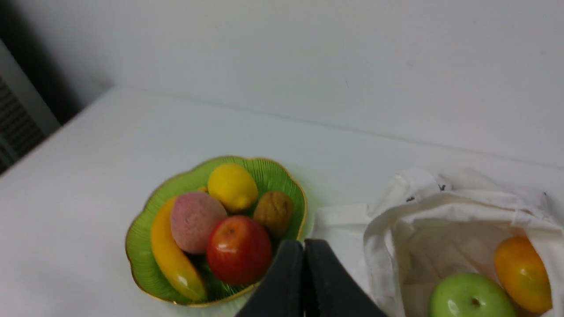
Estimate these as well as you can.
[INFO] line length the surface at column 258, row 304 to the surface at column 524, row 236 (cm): 41
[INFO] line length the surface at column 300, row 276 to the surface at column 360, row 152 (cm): 58
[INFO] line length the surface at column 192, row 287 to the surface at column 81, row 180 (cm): 42
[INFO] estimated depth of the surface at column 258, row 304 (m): 0.08
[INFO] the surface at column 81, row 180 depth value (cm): 75
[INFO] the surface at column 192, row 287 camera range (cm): 46
